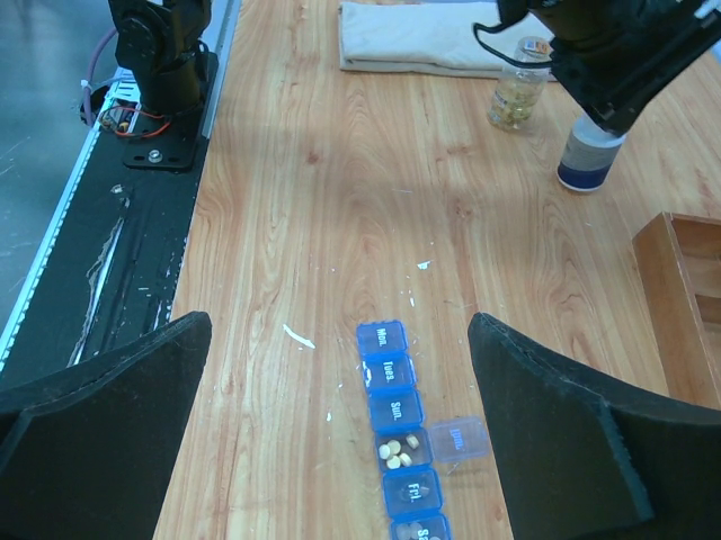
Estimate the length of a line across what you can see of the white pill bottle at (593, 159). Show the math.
Actual size ≈ 5.1 cm
Edges: (566, 146), (610, 168)
Apparent size = √((610 − 566)² + (168 − 146)²) = 49 px
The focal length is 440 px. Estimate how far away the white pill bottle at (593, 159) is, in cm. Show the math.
Depth = focal length × actual size / apparent size = 440 × 5.1 / 49 = 45.8 cm
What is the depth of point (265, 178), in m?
0.459
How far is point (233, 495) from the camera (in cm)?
30.5
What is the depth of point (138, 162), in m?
0.447
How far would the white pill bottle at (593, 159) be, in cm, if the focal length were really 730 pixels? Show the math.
Depth = focal length × actual size / apparent size = 730 × 5.1 / 49 = 76.0 cm
